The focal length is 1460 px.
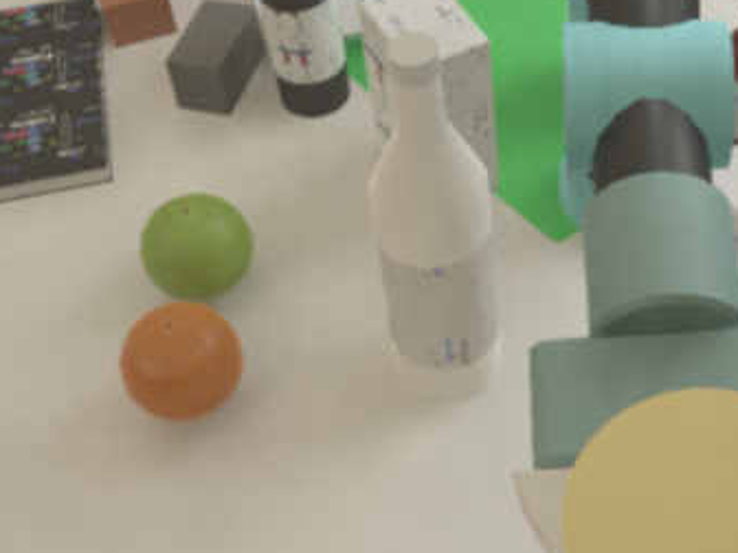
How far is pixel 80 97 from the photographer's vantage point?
4.164 feet

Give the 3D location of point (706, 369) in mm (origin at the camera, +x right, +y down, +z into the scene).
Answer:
(144, 41, 617)

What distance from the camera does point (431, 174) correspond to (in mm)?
886

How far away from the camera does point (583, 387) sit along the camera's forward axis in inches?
24.55

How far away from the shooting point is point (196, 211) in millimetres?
1088

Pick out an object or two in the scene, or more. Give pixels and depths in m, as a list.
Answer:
- box [216,58]: 1.227 m

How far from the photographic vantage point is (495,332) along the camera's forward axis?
101.8 cm

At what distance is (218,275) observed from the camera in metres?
1.086

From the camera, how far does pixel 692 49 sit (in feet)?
2.230

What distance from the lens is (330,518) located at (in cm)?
99.6
